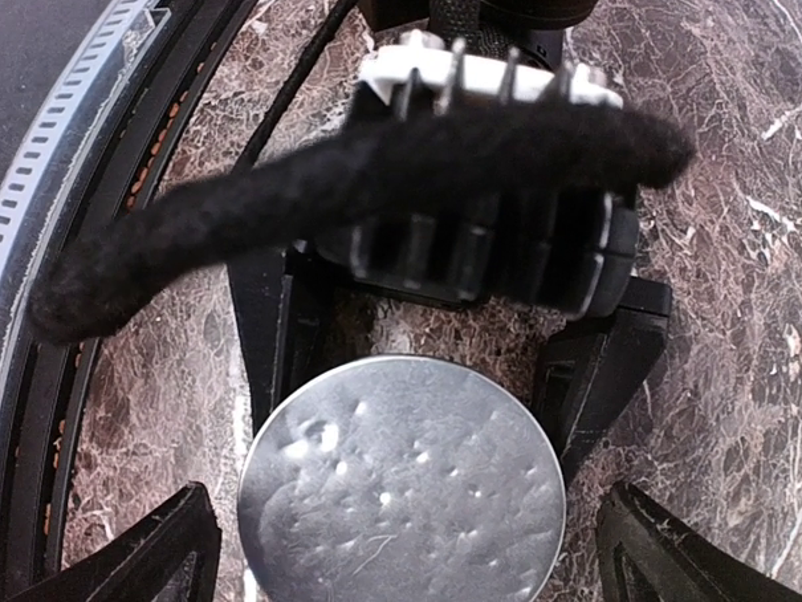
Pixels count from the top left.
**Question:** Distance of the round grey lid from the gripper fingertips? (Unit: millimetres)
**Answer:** 9 millimeters

